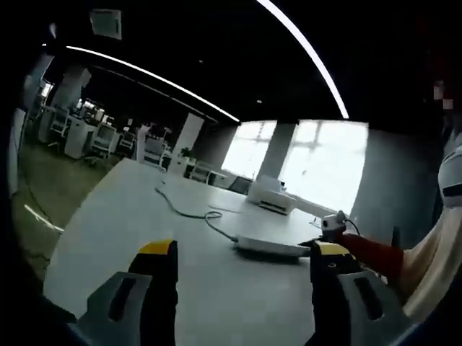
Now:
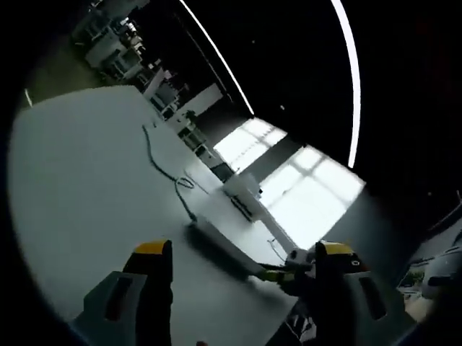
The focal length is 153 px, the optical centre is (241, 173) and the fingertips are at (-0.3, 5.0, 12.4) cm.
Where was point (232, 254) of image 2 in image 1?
[279, 250]
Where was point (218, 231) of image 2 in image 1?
[259, 240]
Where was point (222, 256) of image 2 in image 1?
[272, 255]
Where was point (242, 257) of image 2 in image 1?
[287, 249]
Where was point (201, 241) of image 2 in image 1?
[250, 253]
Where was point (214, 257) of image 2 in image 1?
[267, 259]
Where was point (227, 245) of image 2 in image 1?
[272, 246]
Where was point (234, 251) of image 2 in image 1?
[279, 248]
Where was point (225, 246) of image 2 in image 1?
[270, 248]
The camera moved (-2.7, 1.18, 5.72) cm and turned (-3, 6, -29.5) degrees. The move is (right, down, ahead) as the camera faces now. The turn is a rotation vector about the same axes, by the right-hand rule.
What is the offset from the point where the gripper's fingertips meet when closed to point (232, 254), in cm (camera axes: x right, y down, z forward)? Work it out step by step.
Same point in image 1: (279, 250)
Lens distortion: too large to triangulate
Estimated depth ≈ 27.4 cm
Right of the camera ≈ -1.7 cm
Down from the camera ≈ 16.2 cm
From the fingertips = (right, down, depth) − fingertips = (-1.7, 16.2, 27.4) − (-0.3, 5.0, 12.4) = (-1.4, 11.2, 15.0) cm
Would the fingertips close on that exact spot? no
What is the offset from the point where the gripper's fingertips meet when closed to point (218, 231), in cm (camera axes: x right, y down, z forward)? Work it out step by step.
Same point in image 1: (259, 240)
Lens distortion: small
Without the rotation = (259, 240) rotated by (3, -6, 29.5) degrees = (211, 227)
Shift in x = 211 − 218 = -7 px, too small to triangulate
Estimated depth ≈ 27.1 cm
Right of the camera ≈ -4.3 cm
Down from the camera ≈ 11.0 cm
From the fingertips = (right, down, depth) − fingertips = (-4.3, 11.0, 27.1) − (-0.3, 5.0, 12.4) = (-4.0, 6.0, 14.7) cm
Would the fingertips close on that exact spot? no
